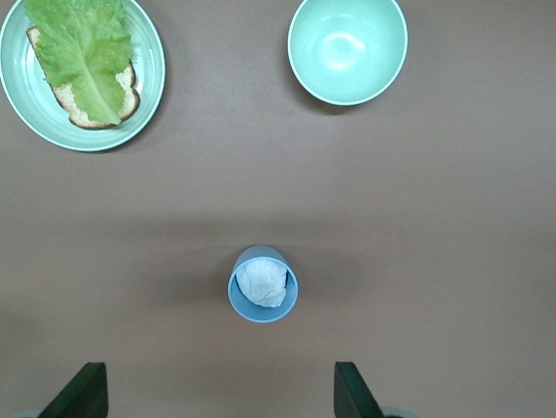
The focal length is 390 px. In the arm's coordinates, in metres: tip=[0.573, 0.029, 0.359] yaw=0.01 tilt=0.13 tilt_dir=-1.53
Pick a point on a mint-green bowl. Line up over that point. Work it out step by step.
Mint-green bowl: at (348, 28)
Spot straight below the gripper: (237, 211)
Offset right in the picture ≈ 0.139 m
Offset up in the picture ≈ 0.226 m
Picture right, in the arm's axes = (cos(yaw), sin(yaw)) = (cos(0.01), sin(0.01)) = (1.000, 0.010)
Picture up, in the arm's axes = (-sin(yaw), cos(yaw)) = (-0.010, 1.000)
Move = offset right × picture right + offset up × picture up = 0.139 × (1.000, 0.010) + 0.226 × (-0.010, 1.000) = (0.137, 0.227) m
New position = tip + move = (0.573, 0.029) + (0.137, 0.227) = (0.710, 0.256) m
Length of the move = √(0.137² + 0.227²) = 0.265 m
Lined up to begin with (within 0.02 m)? 0.265 ≥ 0.02, so no
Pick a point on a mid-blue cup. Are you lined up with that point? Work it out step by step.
Mid-blue cup: at (259, 314)
Spot straight below the gripper: (237, 211)
Offset right in the picture ≈ 0.025 m
Offset up in the picture ≈ -0.110 m
Picture right, in the arm's axes = (cos(yaw), sin(yaw)) = (cos(0.01), sin(0.01)) = (1.000, 0.010)
Picture up, in the arm's axes = (-sin(yaw), cos(yaw)) = (-0.010, 1.000)
Move = offset right × picture right + offset up × picture up = 0.025 × (1.000, 0.010) + (-0.110) × (-0.010, 1.000) = (0.026, -0.110) m
New position = tip + move = (0.573, 0.029) + (0.026, -0.110) = (0.599, -0.081) m
Length of the move = √(0.026² + (-0.110)²) = 0.113 m
Lined up (within 0.02 m)? 0.113 ≥ 0.02, so no
